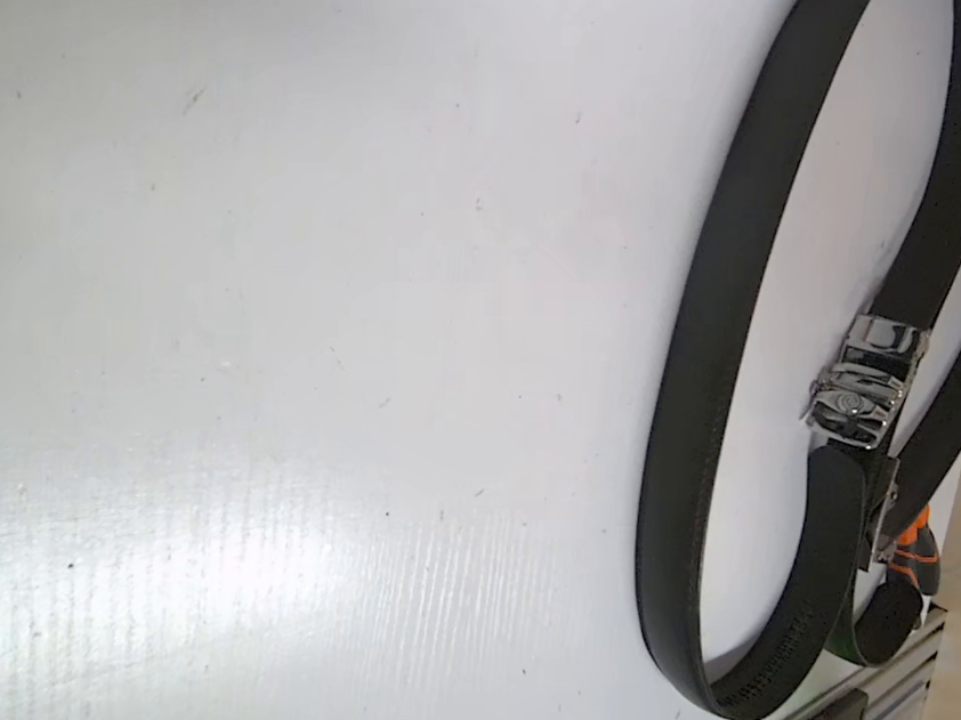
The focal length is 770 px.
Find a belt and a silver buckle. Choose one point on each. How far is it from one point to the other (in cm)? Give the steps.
Belt: at (871, 493), depth ~ 44.7 cm
Silver buckle: at (863, 385), depth ~ 43.7 cm
Difference across the image ~ 6.0 cm
Depth difference = 44.7 - 43.7 = 1.0 cm
Distance = sqrt(difference across the image**2 + depth difference**2) = sqrt(6.0**2 + 1.0**2) = 6.1 cm
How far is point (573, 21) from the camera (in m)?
0.260
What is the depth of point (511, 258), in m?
0.265
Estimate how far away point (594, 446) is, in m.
0.319
